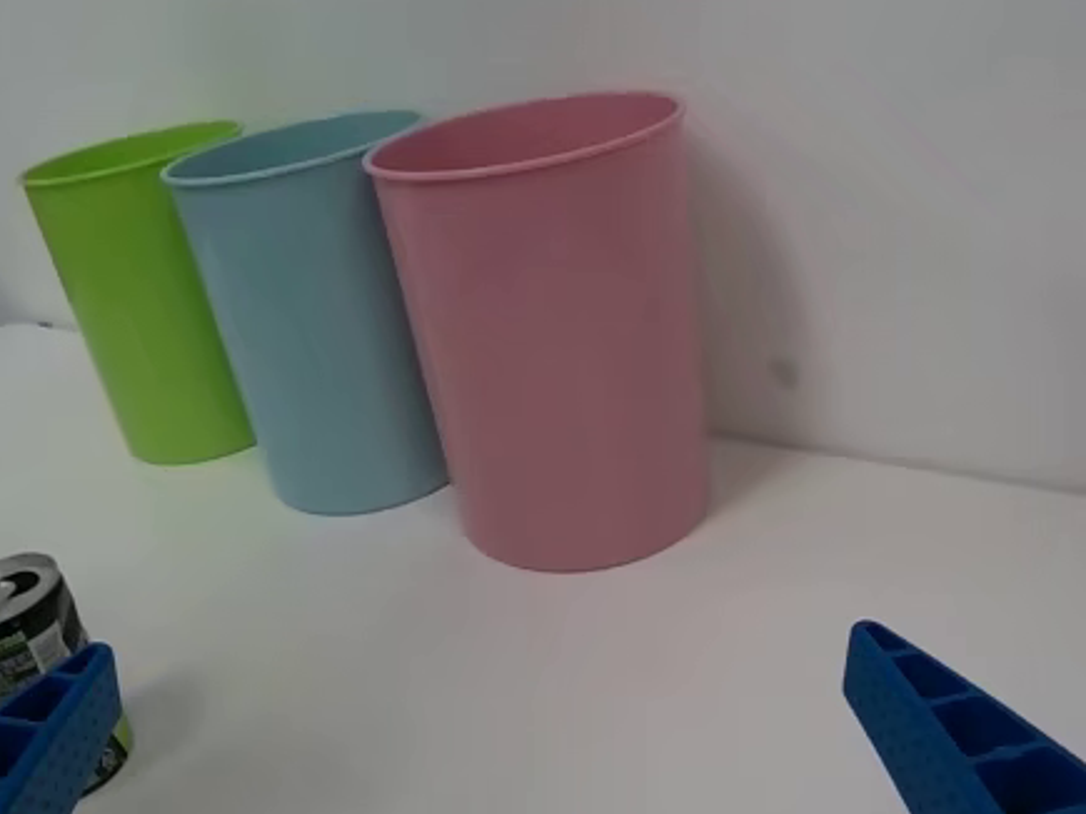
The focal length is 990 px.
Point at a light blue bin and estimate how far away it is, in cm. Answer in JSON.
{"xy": [298, 268], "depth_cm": 54.5}
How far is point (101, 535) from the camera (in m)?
0.658
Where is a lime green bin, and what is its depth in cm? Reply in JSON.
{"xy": [118, 245], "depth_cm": 65.6}
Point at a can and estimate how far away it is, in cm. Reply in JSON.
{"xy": [11, 622], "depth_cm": 40.0}
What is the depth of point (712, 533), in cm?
53.4
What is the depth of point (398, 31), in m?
0.640
